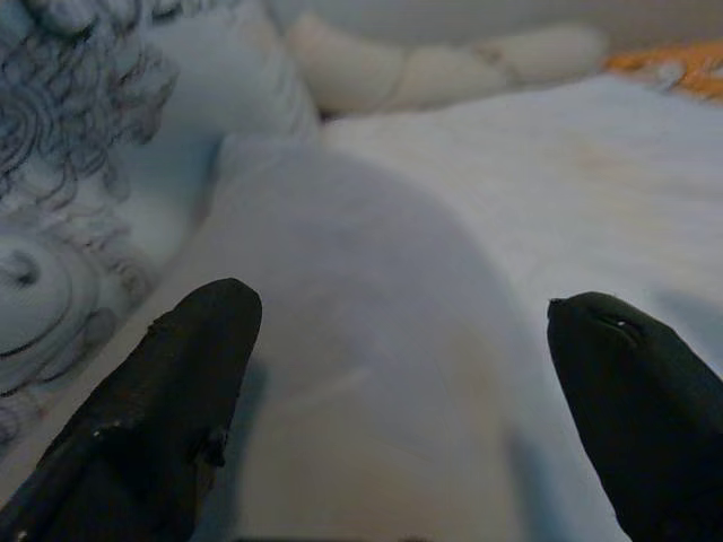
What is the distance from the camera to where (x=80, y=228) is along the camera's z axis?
206 mm

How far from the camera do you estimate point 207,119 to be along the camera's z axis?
1.123ft

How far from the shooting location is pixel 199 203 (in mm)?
317

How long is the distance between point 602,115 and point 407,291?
2.726 ft

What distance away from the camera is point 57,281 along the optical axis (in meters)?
0.173

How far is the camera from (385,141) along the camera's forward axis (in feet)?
2.788

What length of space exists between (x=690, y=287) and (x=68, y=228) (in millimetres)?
495

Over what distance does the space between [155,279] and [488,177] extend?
557mm

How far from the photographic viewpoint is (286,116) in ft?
1.671

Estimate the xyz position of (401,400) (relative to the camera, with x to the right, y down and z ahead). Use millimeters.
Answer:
(13, 42, 155)

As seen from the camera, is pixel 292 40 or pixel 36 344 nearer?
pixel 36 344

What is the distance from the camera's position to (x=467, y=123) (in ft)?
2.893

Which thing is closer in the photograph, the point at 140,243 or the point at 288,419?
the point at 288,419

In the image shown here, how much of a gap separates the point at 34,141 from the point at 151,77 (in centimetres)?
10.2

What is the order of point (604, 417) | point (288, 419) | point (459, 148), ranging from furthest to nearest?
point (459, 148), point (288, 419), point (604, 417)

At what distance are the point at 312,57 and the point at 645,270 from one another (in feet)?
2.418

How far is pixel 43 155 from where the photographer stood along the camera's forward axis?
0.206 metres

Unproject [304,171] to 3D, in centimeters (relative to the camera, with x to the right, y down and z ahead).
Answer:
(-3.6, -6.5, 28.9)

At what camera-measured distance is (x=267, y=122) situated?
1.486ft

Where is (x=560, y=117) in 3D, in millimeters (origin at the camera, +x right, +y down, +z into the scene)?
(373, -294, 860)

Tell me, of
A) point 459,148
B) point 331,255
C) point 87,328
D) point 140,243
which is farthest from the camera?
point 459,148

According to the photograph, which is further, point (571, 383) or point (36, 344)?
point (36, 344)

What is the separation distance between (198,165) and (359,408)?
0.814ft
